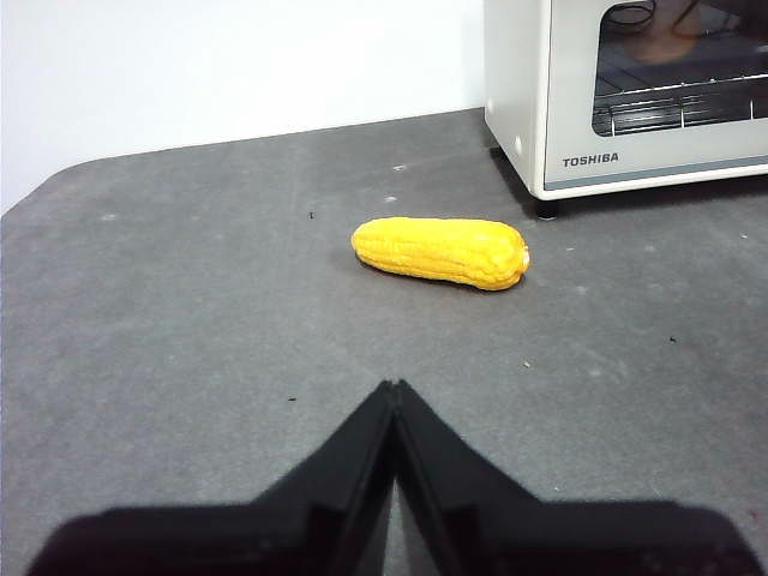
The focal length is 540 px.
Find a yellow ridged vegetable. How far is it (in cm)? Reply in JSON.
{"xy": [442, 250], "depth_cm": 36.7}
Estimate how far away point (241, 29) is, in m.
0.667
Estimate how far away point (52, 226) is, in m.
0.566
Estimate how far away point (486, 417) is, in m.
0.282
